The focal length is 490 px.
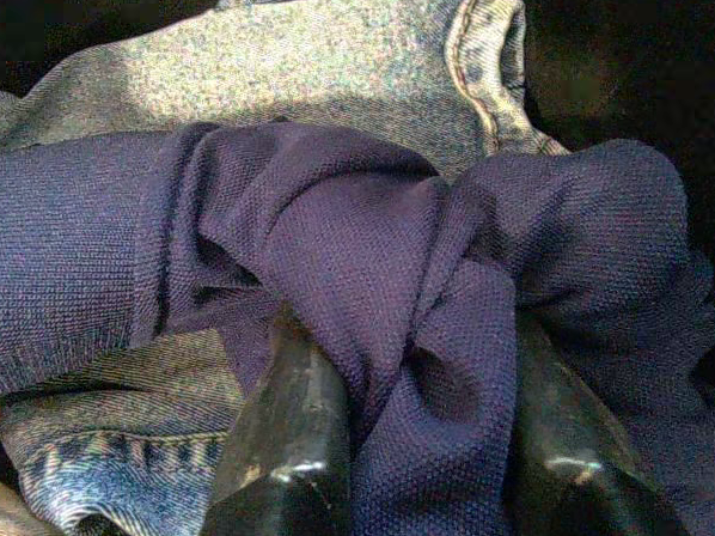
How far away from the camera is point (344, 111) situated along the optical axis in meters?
0.139

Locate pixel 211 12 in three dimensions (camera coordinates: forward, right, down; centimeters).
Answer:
(14.4, -4.4, -7.7)

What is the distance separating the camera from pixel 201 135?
9.0 centimetres

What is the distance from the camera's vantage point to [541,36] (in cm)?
12.7

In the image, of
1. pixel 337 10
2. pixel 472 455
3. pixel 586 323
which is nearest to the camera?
pixel 472 455

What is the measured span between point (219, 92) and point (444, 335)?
114mm

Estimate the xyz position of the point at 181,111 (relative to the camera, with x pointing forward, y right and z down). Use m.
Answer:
(0.147, -0.054, -0.048)

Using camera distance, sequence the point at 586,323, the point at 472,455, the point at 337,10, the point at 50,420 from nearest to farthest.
1. the point at 472,455
2. the point at 586,323
3. the point at 50,420
4. the point at 337,10

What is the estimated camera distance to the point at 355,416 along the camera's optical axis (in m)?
0.065

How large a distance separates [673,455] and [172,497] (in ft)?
0.327

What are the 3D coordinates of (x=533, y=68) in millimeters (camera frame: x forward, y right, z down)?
(131, 48, -54)

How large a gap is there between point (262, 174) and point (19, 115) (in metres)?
0.117

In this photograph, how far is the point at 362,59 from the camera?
0.137 meters

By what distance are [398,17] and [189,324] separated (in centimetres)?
9.8

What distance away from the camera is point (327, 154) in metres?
0.081

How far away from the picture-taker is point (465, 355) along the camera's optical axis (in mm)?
61

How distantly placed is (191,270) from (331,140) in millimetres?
33

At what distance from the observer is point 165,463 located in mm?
109

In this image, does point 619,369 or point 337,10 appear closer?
point 619,369

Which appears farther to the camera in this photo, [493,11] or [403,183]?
[493,11]

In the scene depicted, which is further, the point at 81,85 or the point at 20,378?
the point at 81,85

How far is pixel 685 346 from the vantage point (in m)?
0.085

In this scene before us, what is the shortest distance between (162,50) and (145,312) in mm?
96
